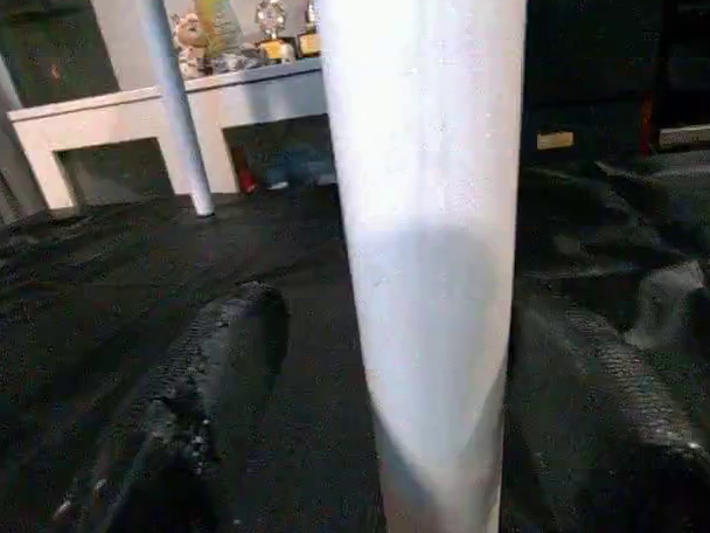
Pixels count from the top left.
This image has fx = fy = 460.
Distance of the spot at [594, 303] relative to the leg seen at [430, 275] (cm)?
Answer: 26 centimetres
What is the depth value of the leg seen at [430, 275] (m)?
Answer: 0.07 metres
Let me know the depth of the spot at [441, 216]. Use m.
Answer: 0.07 metres
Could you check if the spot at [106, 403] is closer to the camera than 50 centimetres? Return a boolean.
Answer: True
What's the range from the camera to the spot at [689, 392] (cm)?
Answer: 21 centimetres
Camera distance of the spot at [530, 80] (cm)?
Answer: 68 centimetres
